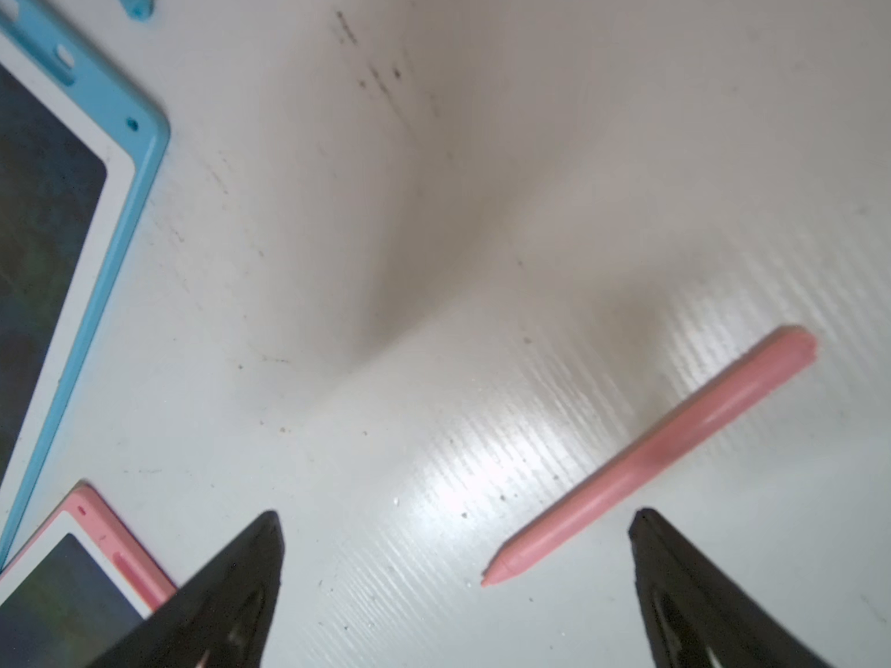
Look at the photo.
Is the closest approach of the TCP's axis to the pink stylus at 784,353 within 50 mm? (yes/no) No
What do the fingertips have to move, sideways, up/down and forward/back, to reach the blue stylus at 137,7? Left by 92 mm; up by 113 mm; forward by 75 mm
How far forward of the tool tip is the pink-framed tablet, along the tool axis? 50 mm
